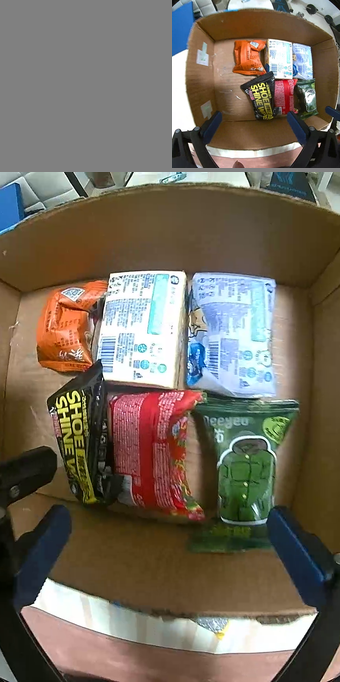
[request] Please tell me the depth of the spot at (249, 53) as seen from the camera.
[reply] approx. 6.3 inches
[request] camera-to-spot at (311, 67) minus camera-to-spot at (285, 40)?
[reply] approx. -1.3 inches
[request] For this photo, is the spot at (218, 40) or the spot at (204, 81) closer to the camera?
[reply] the spot at (204, 81)
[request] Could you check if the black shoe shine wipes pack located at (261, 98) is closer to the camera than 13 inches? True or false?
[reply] true
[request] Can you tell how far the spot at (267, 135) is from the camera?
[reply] approx. 5.3 inches
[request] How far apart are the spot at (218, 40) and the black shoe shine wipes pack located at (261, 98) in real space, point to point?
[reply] approx. 7.3 inches
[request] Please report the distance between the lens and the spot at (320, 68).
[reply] approx. 6.6 inches
